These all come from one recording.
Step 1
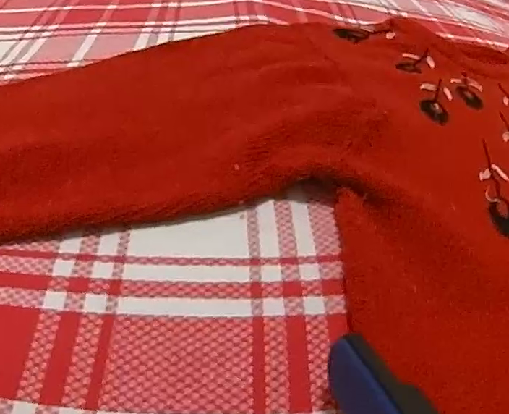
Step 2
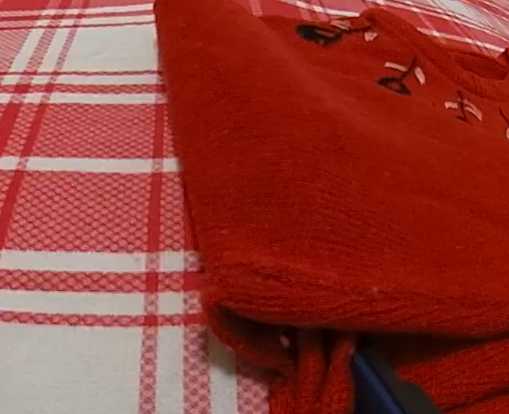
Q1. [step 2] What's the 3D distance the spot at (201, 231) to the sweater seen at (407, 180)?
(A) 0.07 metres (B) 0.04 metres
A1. A

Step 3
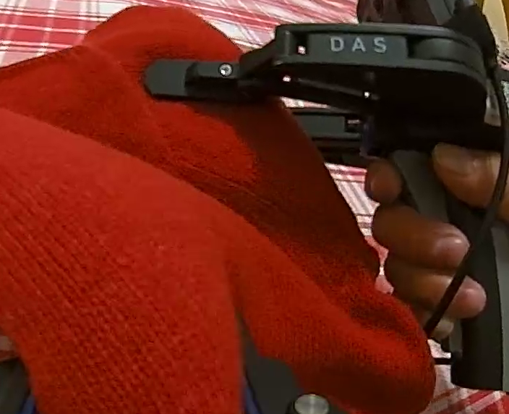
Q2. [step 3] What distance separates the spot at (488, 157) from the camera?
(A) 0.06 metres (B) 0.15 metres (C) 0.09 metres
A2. B

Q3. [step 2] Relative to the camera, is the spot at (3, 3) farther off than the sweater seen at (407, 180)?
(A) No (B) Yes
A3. B

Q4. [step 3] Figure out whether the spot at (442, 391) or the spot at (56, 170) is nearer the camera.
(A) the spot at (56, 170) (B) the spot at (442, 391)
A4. A

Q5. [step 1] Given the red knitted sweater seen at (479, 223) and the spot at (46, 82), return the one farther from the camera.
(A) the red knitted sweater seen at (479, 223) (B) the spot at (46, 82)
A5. B

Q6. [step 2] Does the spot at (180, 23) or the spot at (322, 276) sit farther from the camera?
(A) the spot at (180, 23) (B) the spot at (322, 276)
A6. A

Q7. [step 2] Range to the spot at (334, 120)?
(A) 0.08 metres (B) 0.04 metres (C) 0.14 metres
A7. C

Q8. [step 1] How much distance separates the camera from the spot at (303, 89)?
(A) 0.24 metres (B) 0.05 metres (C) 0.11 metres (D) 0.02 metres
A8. A

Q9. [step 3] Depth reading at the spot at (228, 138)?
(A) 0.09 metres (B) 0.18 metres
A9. B

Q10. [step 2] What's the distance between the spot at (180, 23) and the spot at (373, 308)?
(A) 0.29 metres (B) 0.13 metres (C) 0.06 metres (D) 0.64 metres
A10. B

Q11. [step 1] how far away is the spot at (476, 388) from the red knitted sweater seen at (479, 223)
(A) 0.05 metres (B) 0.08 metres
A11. B

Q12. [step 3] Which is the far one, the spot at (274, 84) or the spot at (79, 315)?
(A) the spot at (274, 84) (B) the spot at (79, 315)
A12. A

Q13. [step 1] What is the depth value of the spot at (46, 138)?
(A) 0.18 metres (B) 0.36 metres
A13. A

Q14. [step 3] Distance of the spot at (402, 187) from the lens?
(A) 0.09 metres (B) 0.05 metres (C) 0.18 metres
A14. C

